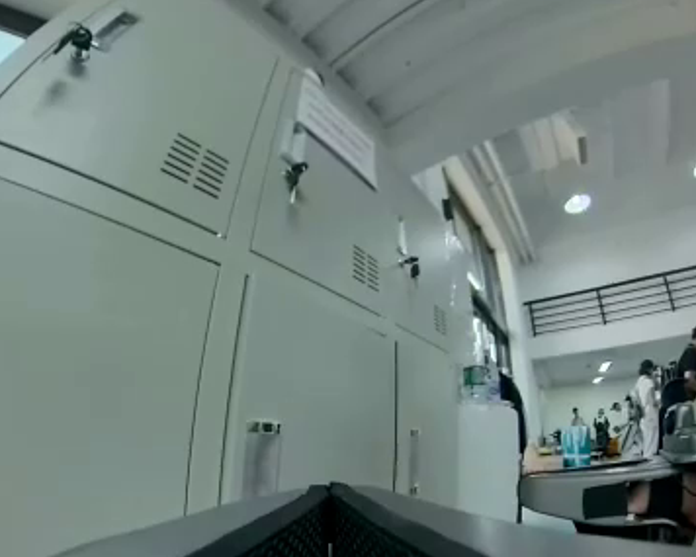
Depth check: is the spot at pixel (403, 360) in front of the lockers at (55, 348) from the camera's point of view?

no

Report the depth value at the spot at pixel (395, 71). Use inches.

about 59.7 in

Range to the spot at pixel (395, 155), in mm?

about 1715 mm

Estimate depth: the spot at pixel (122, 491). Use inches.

about 5.6 in

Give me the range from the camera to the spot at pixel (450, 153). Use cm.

about 165.7 cm

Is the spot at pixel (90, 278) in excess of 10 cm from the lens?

yes

